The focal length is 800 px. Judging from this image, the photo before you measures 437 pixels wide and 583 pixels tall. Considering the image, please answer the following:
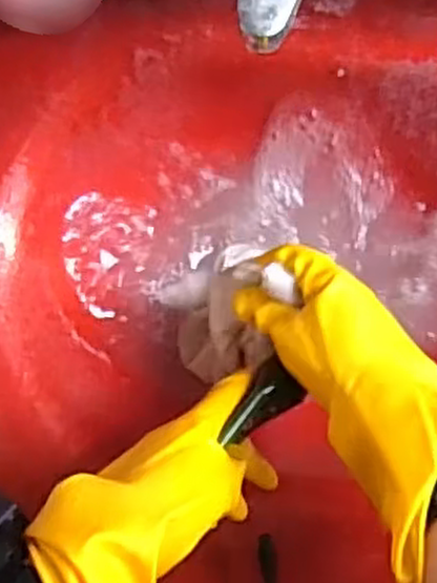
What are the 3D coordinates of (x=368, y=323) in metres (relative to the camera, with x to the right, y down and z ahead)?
(0.089, 0.019, 0.469)

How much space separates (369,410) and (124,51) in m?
0.328

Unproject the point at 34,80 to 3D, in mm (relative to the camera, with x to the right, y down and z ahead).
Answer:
(-134, -153, 590)

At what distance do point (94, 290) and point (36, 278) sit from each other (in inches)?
1.94

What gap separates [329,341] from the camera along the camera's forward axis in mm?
466

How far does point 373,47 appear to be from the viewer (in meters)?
0.579

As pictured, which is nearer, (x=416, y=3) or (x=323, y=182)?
(x=416, y=3)

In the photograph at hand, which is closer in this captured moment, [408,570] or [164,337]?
[408,570]

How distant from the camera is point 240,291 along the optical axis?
1.778 ft

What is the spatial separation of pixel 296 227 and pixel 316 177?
0.044 meters

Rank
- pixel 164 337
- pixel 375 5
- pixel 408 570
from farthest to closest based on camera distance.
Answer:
pixel 164 337 → pixel 375 5 → pixel 408 570

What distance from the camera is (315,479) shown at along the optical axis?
1.943ft

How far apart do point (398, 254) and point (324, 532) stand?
0.227m

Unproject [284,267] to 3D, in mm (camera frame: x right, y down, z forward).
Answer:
(43, -15, 515)

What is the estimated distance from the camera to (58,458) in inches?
21.44

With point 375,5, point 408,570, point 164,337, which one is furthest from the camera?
point 164,337

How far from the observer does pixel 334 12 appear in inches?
22.75

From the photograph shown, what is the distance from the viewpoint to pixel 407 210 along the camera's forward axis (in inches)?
25.46

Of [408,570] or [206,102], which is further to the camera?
[206,102]

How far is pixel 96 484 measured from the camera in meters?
0.431

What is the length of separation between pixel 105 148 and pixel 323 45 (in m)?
0.185

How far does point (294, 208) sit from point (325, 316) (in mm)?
199

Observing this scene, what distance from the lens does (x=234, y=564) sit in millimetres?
550
